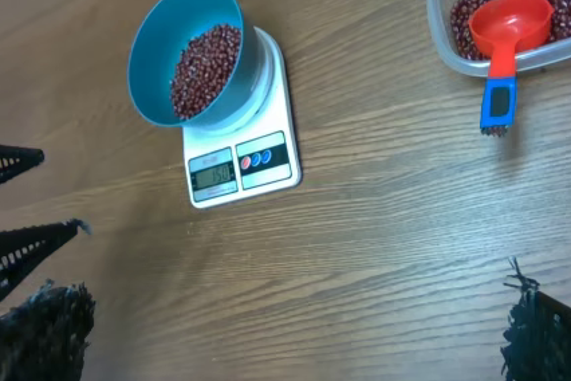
Input: In the approach direction, what's the distance between the fingertips and the red scoop at [510, 22], in cm? No need to be exact. Digits only.
Output: 34
Input: Relative to the gripper, how far over to the left or right is the red scoop at [510, 22], in cm? No need to be exact. Digits only. Use signs: + is left.
Output: -18
Input: From the wrist camera view, how far is the scale at [241, 156] from the fingertips, in cm? No need to be exact. Digits only.
Output: 43
